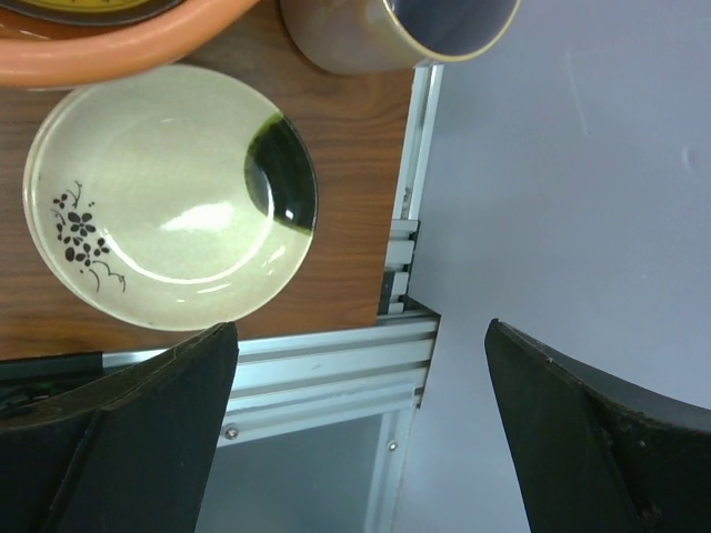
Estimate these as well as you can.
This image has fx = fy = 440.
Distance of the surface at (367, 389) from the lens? 39 centimetres.
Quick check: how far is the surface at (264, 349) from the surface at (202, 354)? 22 centimetres.
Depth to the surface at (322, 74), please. 29 centimetres.
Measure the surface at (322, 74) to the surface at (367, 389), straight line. 26 centimetres.
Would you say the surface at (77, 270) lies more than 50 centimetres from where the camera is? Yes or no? No.
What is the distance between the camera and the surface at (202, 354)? 12 centimetres.
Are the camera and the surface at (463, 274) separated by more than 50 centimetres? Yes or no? No.
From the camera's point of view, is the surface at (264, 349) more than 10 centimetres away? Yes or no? Yes.
